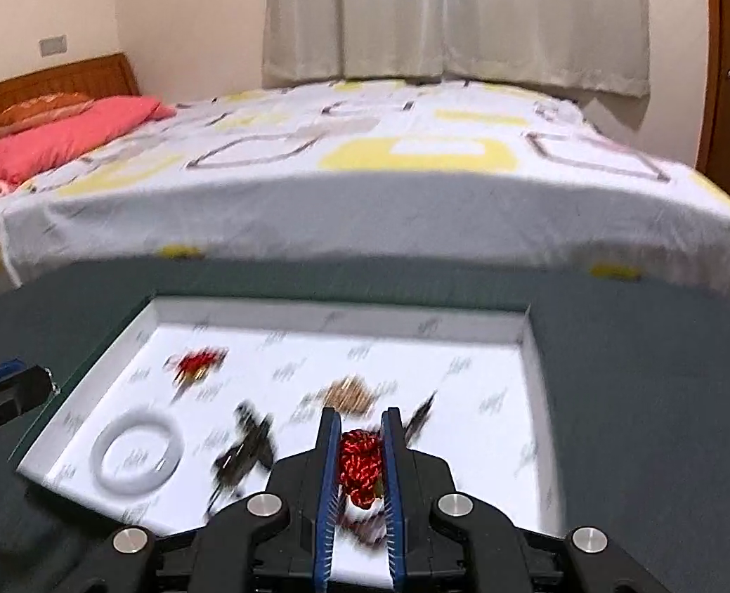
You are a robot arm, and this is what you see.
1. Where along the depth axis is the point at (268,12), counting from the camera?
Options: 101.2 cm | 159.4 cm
159.4 cm
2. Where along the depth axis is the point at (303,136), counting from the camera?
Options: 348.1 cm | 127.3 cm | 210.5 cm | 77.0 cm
77.0 cm
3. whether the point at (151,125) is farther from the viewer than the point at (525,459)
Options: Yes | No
Yes
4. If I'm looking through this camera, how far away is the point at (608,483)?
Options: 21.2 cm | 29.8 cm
21.2 cm
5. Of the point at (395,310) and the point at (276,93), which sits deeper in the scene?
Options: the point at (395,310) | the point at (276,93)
the point at (276,93)
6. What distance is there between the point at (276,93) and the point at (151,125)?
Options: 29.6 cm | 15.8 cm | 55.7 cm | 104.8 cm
55.7 cm
